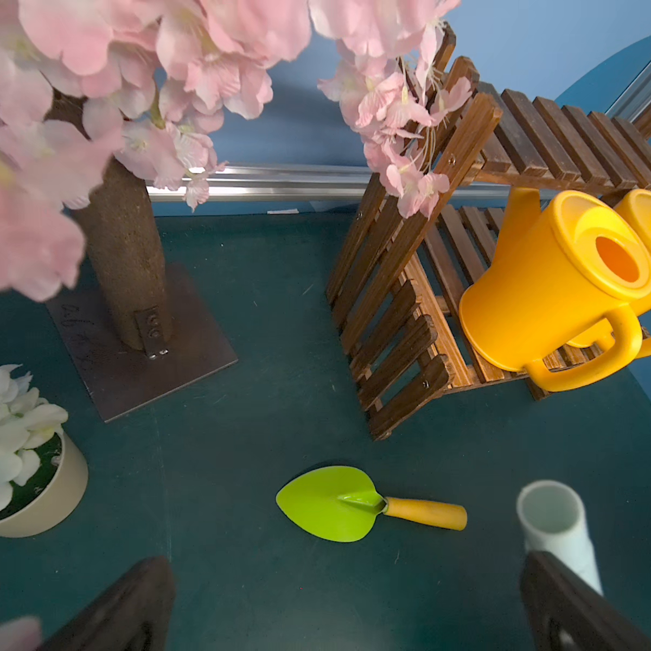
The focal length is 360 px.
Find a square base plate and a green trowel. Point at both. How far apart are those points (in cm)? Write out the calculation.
Square base plate: pixel (171, 360), depth ~ 38.0 cm
Green trowel: pixel (330, 505), depth ~ 35.4 cm
Gap across the image ~ 21.1 cm
Depth gap = 38.0 - 35.4 = 2.6 cm
Straight-line distance = sqrt(gap across the image**2 + depth gap**2) = sqrt(21.1**2 + 2.6**2) = 21.3 cm
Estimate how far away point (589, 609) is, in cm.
6.9
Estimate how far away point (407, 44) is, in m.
0.16
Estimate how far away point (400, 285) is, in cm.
35.2
